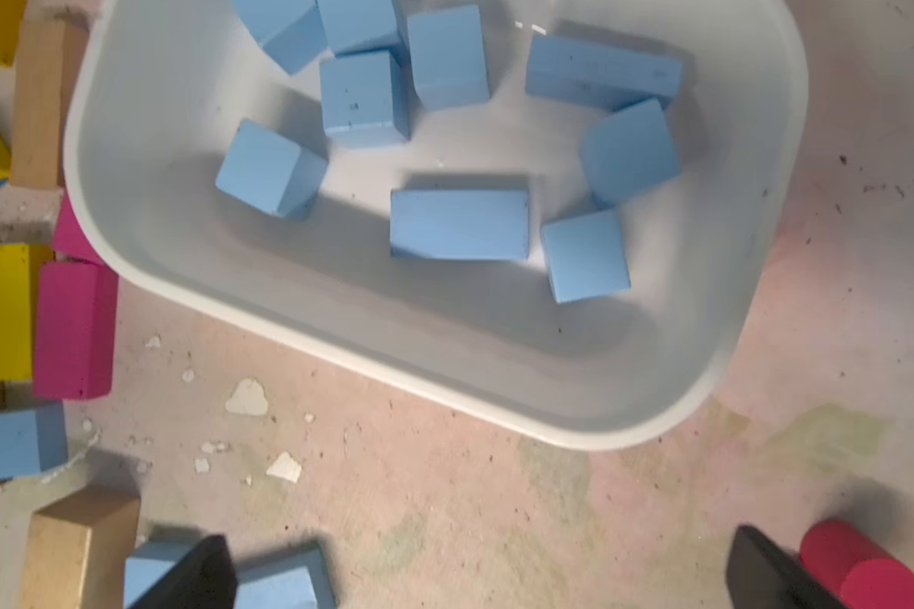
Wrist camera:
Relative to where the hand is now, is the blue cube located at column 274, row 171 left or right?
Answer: For the blue cube located at column 274, row 171, it's left.
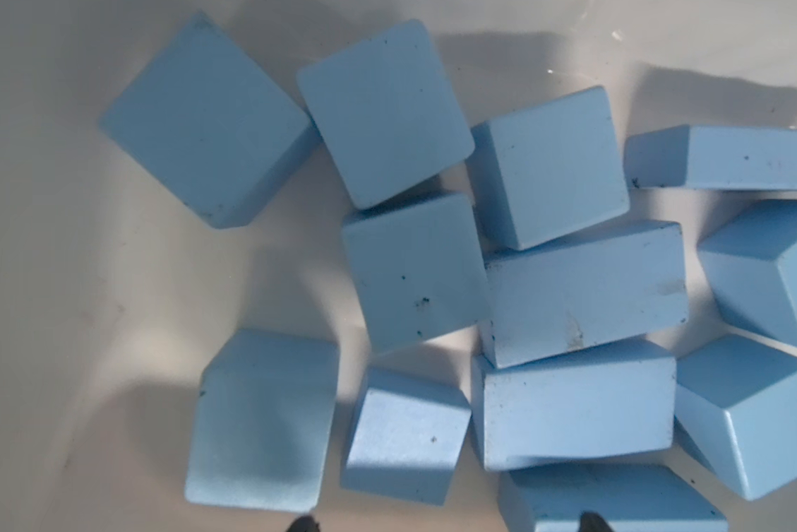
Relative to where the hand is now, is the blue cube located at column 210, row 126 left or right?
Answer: For the blue cube located at column 210, row 126, it's left.
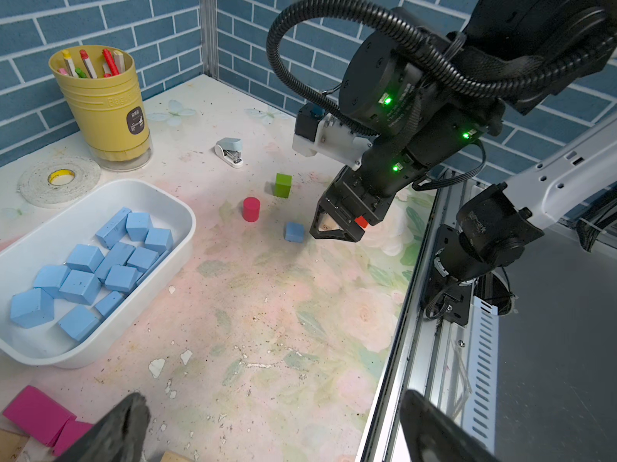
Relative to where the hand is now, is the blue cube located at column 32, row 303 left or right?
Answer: For the blue cube located at column 32, row 303, it's left.
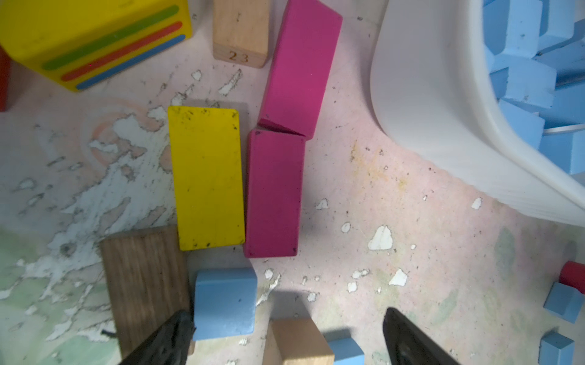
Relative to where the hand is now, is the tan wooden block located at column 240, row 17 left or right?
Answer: For the tan wooden block located at column 240, row 17, it's left.
